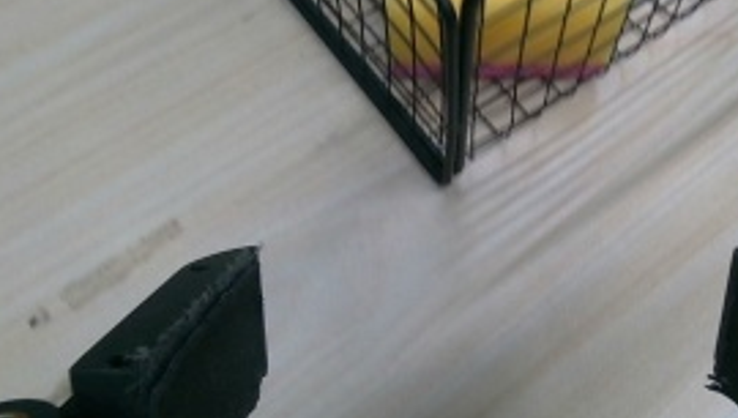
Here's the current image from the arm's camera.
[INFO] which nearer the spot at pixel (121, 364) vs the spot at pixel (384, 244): The spot at pixel (121, 364).
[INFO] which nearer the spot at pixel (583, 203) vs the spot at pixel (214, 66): The spot at pixel (583, 203).
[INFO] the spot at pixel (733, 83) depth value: 18.1 centimetres.
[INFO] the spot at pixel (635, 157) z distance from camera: 17.6 centimetres.
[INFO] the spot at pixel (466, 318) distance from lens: 16.5 centimetres.
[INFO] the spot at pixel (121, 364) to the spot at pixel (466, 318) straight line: 11.3 centimetres.
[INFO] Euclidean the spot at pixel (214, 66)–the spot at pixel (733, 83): 17.2 centimetres.
